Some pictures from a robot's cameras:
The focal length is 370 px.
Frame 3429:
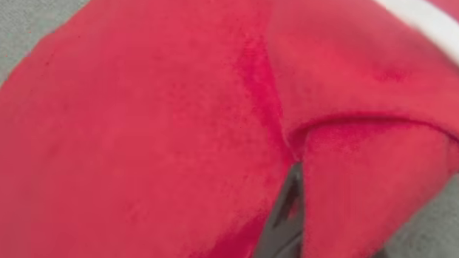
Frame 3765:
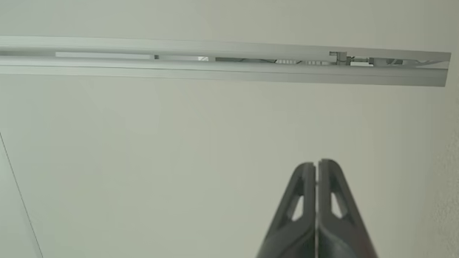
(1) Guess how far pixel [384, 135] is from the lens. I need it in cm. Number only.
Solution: 74.2
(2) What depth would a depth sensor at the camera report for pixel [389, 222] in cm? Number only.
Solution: 80.1
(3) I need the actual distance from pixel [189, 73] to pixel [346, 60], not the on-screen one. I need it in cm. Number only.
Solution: 33.4
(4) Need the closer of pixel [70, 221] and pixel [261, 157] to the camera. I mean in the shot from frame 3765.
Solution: pixel [261, 157]
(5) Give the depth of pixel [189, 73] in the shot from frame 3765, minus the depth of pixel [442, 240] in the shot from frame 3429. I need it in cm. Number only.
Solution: 72.1
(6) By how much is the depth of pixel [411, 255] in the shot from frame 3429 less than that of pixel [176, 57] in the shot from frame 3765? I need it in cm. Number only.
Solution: 71.6
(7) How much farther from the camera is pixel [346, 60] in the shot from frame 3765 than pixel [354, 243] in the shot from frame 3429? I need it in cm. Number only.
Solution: 65.4
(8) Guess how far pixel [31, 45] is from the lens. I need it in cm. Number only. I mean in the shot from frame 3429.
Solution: 21.5
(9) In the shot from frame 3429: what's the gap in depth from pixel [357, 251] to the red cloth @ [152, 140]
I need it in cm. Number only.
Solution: 5.1
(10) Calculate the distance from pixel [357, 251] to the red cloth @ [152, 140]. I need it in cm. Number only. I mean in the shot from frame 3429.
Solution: 7.1
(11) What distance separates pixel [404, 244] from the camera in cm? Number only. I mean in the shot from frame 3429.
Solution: 9.8
